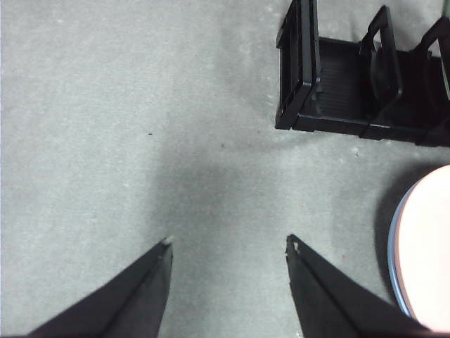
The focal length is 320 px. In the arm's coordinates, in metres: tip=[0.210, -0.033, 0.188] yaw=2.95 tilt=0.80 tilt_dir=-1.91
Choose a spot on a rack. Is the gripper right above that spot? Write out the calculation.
Rack: pixel (330, 70)
Spot straight below the gripper: (203, 285)
Error right in the image ≈ 0.139 m
Error up in the image ≈ 0.233 m
Image right, in the arm's axes = (cos(yaw), sin(yaw)) = (cos(2.95), sin(2.95)) = (-0.982, 0.190)
Image up, in the arm's axes = (-sin(yaw), cos(yaw)) = (-0.190, -0.982)
Move = error right × image right + error up × image up = 0.139 × (-0.982, 0.190) + 0.233 × (-0.190, -0.982) = (-0.181, -0.202) m
Target = tip + move = (0.210, -0.033) + (-0.181, -0.202) = (0.029, -0.235) m
Length of the move = √((-0.181)² + (-0.202)²) = 0.271 m
Lined up (within 0.02 m)? 0.271 ≥ 0.02, so no
